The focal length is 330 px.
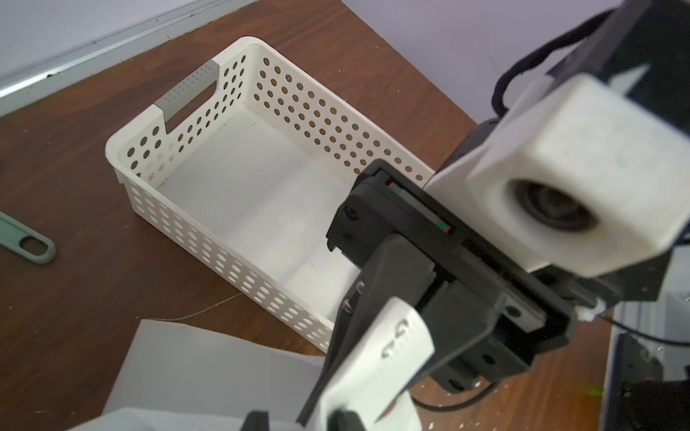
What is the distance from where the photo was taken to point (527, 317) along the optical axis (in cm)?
14.1

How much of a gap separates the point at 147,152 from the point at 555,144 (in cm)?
30.6

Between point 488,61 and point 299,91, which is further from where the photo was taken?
point 488,61

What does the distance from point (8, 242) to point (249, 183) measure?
21.9 centimetres

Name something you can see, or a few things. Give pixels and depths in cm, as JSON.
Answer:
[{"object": "strap", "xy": [387, 344], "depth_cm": 9.6}]

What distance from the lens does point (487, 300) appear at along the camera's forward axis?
0.423 ft

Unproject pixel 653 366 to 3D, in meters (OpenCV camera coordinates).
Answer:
(0.415, 0.194, 0.506)

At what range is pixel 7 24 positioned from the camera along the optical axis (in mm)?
286

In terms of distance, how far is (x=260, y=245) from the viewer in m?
0.343

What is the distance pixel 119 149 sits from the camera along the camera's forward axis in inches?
9.49

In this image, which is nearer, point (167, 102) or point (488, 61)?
point (167, 102)

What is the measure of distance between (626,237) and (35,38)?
0.482m

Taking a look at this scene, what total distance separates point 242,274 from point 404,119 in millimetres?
377

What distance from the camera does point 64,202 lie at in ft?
0.917

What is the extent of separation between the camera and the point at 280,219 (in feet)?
1.204

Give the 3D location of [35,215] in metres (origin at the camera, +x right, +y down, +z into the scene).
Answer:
(-0.278, -0.001, 0.265)

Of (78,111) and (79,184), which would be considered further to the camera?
(78,111)

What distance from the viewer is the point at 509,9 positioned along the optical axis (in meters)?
0.569
